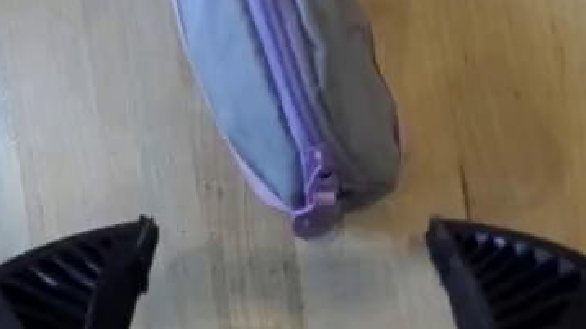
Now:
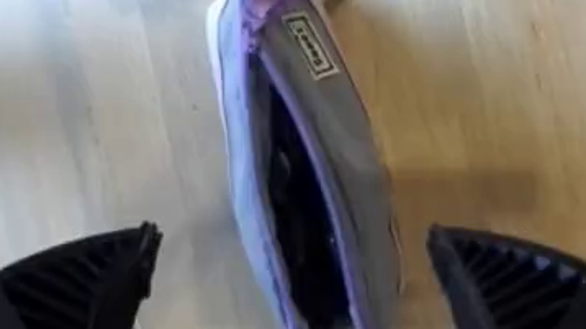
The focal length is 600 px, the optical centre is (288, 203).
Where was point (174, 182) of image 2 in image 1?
[81, 27]
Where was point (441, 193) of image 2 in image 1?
[402, 52]
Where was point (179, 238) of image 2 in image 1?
[82, 95]
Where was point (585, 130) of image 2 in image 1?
out of view
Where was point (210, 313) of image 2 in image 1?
[113, 190]
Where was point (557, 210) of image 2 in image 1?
[542, 76]
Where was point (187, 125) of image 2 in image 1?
out of view
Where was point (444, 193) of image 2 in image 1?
[406, 52]
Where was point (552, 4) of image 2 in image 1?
out of view
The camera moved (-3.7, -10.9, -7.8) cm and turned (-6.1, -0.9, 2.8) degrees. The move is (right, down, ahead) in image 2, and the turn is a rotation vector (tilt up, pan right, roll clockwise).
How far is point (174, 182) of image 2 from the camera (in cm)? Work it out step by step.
In image 1: (81, 27)
Lens distortion: small
Corrected for the turn = (81, 27) rotated by (6.1, 0.9, -2.8) degrees = (74, -33)
Shift in y = -33 - 182 = -215 px
Pixels from centre = -33 - 203 = -236 px
Depth = (focal length * move down - pixels from centre * move ahead) / shift = (600 * (-10.9) - (-236) * (-7.8)) / (-215) = (-6540 - 1840.8) / (-215) = -8380.8 / (-215) = 39.0 cm
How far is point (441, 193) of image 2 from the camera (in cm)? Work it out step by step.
In image 1: (402, 52)
Lens distortion: small
Corrected for the turn = (402, 52) rotated by (6.1, 0.9, -2.8) degrees = (406, -25)
Shift in y = -25 - 193 = -218 px
Pixels from centre = -25 - 203 = -228 px
Depth = (focal length * move down - pixels from centre * move ahead) / shift = (600 * (-10.9) - (-228) * (-7.8)) / (-218) = (-6540 - 1778.4) / (-218) = -8318.4 / (-218) = 38.2 cm
